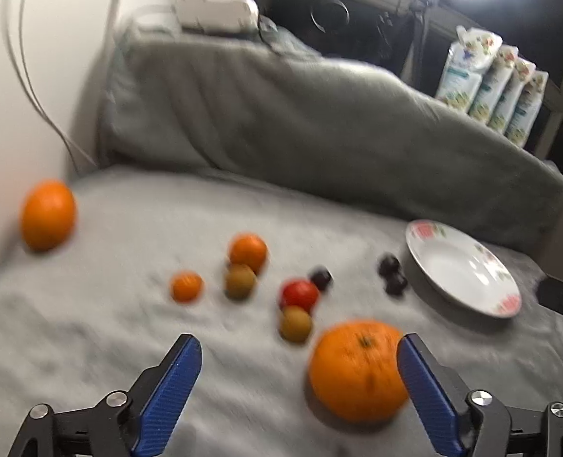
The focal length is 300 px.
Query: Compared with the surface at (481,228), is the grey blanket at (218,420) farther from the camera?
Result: Nope
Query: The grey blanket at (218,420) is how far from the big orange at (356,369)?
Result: Approx. 3.5 inches
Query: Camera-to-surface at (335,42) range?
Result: Approx. 45.9 inches
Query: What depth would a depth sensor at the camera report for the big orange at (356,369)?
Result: Approx. 5.9 inches
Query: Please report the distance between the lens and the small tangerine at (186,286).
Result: Approx. 8.8 inches
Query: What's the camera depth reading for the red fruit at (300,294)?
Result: Approx. 9.2 inches
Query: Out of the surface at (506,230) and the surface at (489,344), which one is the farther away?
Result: The surface at (506,230)
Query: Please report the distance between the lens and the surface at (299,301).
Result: Approx. 9.1 inches
